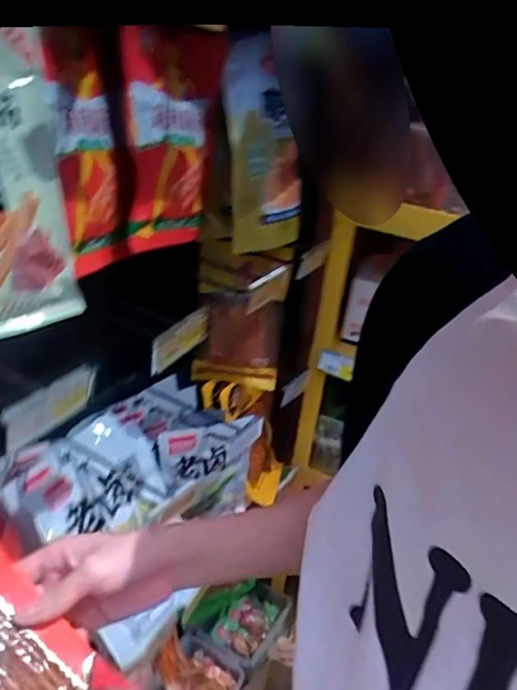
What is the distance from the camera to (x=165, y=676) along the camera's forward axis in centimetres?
112.9

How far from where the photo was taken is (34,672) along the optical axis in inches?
14.06

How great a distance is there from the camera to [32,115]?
438 mm

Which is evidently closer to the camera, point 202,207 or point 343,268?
point 202,207

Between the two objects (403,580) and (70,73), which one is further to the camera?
(70,73)

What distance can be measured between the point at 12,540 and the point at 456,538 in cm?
61.0

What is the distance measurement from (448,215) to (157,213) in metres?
0.467

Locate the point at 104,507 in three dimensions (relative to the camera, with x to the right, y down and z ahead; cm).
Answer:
(-22.3, 23.6, 75.1)

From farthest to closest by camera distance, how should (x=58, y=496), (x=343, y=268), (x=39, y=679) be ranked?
(x=343, y=268)
(x=58, y=496)
(x=39, y=679)

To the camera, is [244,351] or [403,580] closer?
[403,580]

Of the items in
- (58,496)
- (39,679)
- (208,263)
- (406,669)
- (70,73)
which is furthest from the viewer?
(208,263)

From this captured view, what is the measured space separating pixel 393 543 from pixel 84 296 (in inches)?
15.42

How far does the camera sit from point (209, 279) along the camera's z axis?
832mm

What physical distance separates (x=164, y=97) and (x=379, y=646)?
582 millimetres

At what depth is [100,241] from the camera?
58.6cm

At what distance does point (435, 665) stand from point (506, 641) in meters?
0.050

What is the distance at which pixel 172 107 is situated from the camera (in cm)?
61.5

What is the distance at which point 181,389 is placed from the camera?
3.000 ft

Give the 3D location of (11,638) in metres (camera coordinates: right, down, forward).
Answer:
(-0.173, 0.205, 0.362)

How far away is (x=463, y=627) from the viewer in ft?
0.814

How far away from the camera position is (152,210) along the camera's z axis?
625mm

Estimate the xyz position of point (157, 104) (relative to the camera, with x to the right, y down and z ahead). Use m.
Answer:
(-0.116, -0.277, 0.595)

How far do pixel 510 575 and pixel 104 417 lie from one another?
71.6 centimetres
